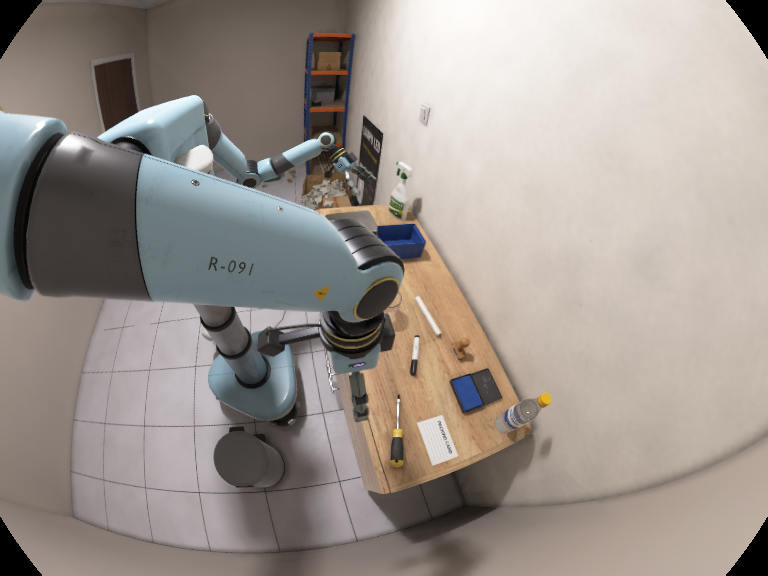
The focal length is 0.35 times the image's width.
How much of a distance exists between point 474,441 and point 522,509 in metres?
0.450

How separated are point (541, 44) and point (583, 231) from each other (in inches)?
19.63

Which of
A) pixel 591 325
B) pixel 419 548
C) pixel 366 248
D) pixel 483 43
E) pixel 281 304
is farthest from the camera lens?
pixel 419 548

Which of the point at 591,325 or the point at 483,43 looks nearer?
the point at 591,325

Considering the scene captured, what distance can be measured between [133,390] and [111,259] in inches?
80.28

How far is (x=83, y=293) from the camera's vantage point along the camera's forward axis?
0.060 meters

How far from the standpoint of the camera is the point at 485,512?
0.810 meters

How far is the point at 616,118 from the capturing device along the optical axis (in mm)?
313

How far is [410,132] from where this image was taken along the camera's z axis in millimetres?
1215

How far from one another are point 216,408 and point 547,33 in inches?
83.50

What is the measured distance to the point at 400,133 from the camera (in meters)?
1.332

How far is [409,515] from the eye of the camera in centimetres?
102.8

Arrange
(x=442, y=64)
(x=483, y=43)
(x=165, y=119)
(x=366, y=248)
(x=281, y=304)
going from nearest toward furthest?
(x=281, y=304)
(x=366, y=248)
(x=165, y=119)
(x=483, y=43)
(x=442, y=64)

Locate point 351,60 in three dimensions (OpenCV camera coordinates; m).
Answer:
(-0.328, -2.295, 2.023)

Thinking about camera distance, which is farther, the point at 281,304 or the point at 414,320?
the point at 414,320

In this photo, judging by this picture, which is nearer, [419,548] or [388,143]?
[419,548]

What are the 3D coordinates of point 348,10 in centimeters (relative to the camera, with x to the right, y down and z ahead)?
(-42.2, -329.5, 195.5)

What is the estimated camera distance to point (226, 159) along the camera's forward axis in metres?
0.709

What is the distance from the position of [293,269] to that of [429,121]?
1.170 metres

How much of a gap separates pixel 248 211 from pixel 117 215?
61 millimetres

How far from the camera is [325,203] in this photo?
91.16 inches

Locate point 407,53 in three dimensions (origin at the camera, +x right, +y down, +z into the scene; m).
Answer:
(0.124, -1.242, 1.042)

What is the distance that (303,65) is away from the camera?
8.207 ft
